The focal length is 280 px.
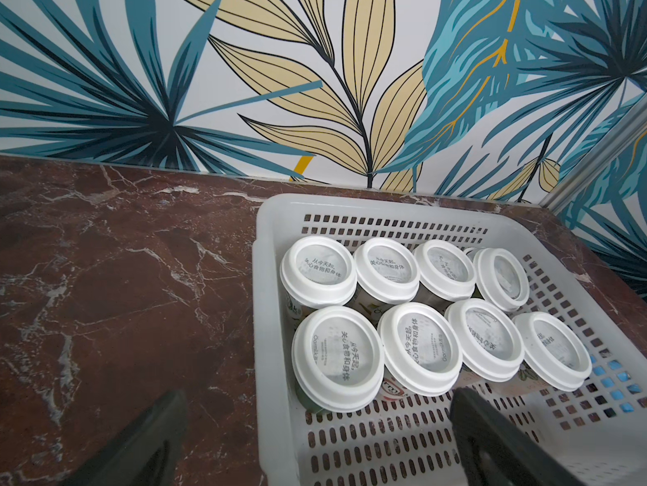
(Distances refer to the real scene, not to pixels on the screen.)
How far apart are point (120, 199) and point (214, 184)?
0.12 metres

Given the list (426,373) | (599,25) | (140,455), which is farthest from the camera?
(599,25)

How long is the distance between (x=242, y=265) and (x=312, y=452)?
19.4 centimetres

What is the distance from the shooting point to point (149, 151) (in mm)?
411

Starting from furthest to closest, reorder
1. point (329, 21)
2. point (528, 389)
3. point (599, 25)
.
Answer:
point (599, 25) → point (329, 21) → point (528, 389)

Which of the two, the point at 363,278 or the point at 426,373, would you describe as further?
the point at 363,278

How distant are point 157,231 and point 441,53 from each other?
468 mm

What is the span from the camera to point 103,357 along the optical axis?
9.16 inches

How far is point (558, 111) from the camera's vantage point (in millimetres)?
558

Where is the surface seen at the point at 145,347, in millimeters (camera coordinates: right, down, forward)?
(-160, 88, 247)

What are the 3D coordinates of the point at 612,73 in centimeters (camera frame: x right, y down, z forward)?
(53.9, -29.5, 52.8)

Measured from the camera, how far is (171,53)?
34.0 cm

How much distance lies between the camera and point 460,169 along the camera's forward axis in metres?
0.60

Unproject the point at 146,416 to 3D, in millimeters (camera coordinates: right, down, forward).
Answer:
(-50, 45, 76)

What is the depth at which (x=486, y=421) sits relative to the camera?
7.8cm

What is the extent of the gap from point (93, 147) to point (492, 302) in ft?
1.82

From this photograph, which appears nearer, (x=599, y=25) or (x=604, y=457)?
(x=604, y=457)

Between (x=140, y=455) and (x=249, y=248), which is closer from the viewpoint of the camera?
(x=140, y=455)

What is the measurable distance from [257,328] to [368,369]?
0.09 metres

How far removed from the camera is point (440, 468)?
0.812 feet

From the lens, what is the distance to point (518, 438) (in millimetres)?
71

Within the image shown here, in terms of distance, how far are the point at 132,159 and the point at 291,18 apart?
29.6 cm

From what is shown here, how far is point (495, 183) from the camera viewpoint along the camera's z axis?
0.66 m
